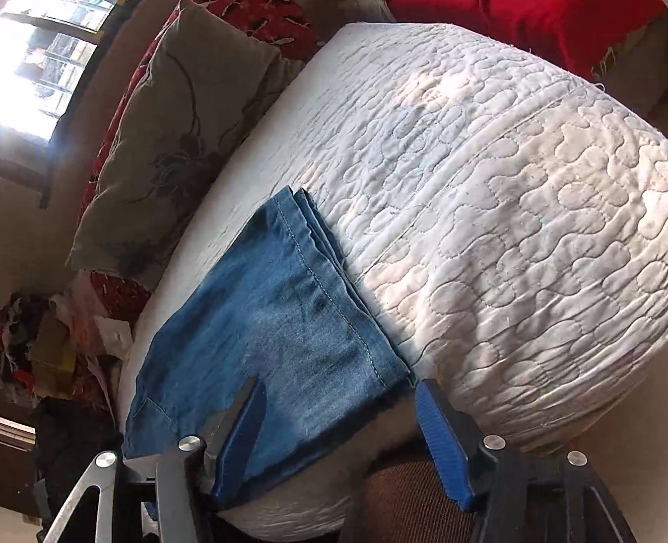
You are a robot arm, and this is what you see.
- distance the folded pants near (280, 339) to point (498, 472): 18.7 cm
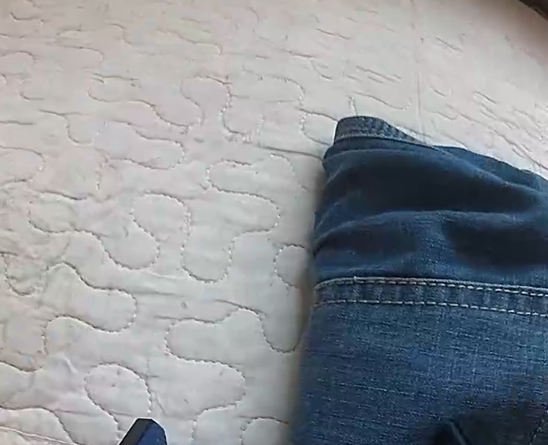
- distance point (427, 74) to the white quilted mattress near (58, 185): 17.7 cm
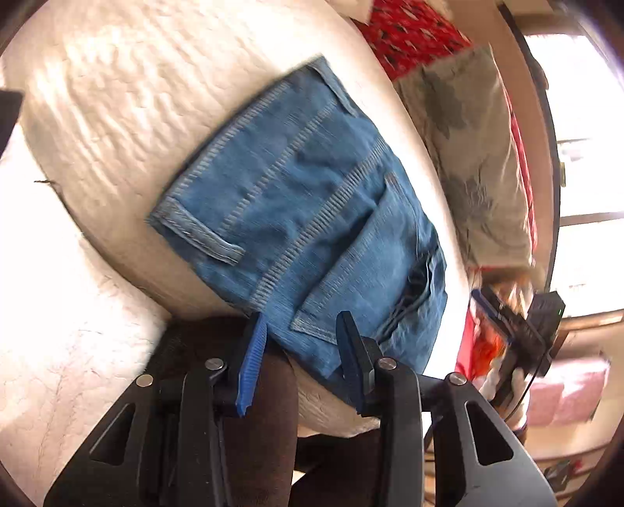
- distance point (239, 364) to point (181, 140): 10.4 cm
